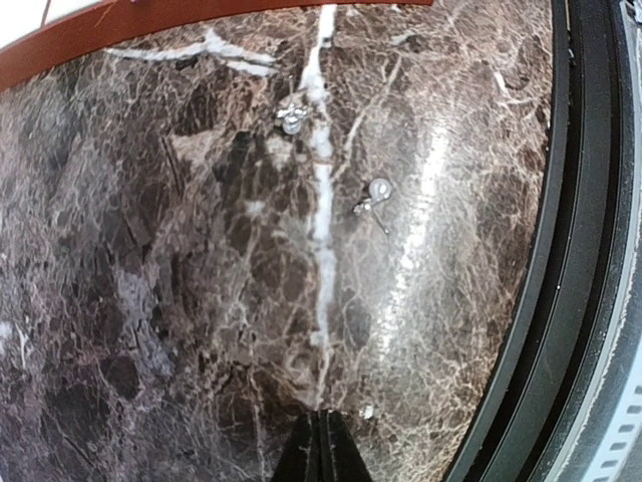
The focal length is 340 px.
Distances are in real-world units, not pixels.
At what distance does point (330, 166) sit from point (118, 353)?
0.321ft

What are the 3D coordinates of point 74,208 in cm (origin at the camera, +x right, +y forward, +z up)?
(-8.7, 10.4, 1.2)

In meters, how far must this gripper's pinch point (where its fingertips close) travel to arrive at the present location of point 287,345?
0.03

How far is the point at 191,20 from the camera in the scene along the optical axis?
0.10 meters

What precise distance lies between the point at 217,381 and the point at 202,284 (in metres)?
0.03

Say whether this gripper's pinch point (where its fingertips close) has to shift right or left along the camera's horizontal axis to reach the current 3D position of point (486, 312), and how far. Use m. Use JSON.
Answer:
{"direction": "right", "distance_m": 0.059}

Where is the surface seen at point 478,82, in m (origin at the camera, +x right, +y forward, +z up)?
(0.063, 0.111, 0.060)

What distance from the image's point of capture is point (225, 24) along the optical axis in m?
0.11

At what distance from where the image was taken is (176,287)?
0.347ft

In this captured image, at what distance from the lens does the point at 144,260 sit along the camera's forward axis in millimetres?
105

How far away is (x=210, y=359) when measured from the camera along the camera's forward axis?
106 millimetres

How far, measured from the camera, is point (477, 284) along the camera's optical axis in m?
0.11

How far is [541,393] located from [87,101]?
213 millimetres

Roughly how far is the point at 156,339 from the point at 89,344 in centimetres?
2.9

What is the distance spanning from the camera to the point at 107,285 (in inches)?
4.12

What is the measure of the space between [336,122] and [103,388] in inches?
4.98

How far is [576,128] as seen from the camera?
0.11 metres

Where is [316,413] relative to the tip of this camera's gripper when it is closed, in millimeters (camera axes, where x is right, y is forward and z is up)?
(-1, 14, -3)

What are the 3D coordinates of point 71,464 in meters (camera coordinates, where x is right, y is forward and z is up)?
(-0.104, 0.102, -0.096)

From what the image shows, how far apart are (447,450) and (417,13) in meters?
0.17

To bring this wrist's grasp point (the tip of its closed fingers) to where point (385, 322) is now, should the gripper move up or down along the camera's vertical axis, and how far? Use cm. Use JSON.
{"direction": "up", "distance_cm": 2.8}

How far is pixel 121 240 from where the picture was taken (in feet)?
0.34
